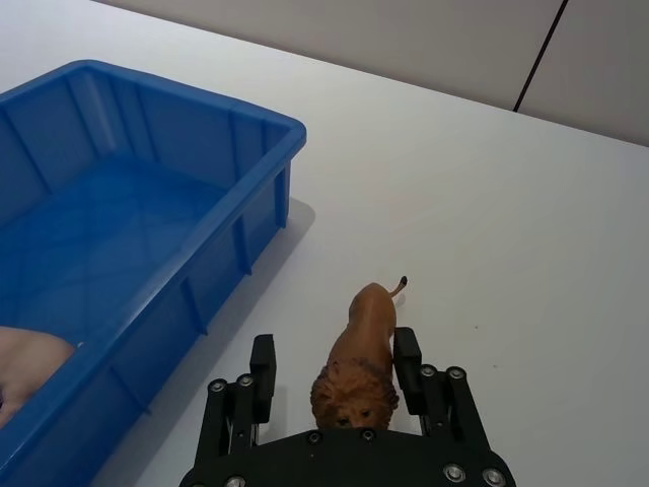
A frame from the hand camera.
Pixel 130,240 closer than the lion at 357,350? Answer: no
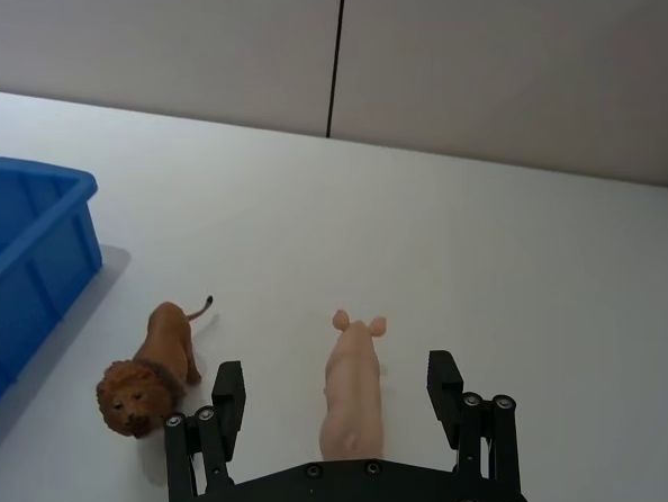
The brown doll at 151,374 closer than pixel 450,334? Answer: yes
